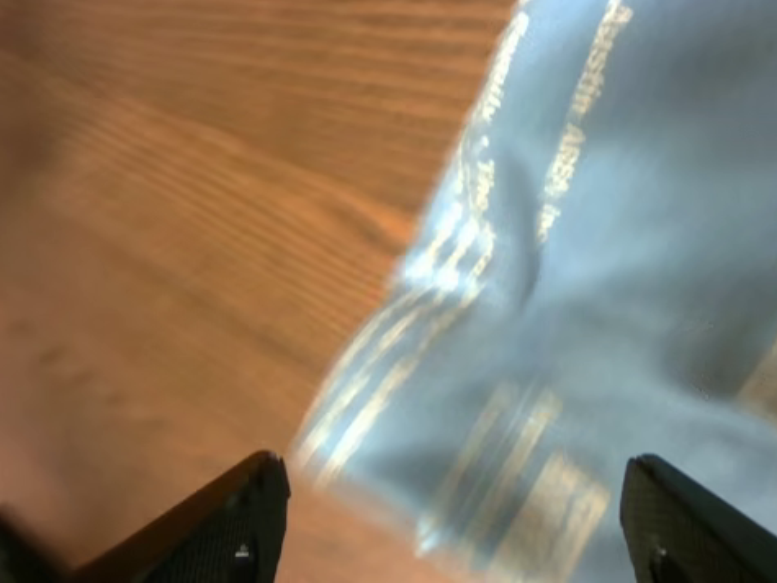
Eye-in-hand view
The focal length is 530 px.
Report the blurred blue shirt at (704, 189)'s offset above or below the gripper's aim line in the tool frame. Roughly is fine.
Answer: For the arm to point straight at the blurred blue shirt at (704, 189), its up/down shift in the gripper frame is 4 centimeters up.
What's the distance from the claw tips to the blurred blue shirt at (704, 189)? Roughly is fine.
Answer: Straight-line range from the fingertips to the blurred blue shirt at (704, 189): 10 centimeters.
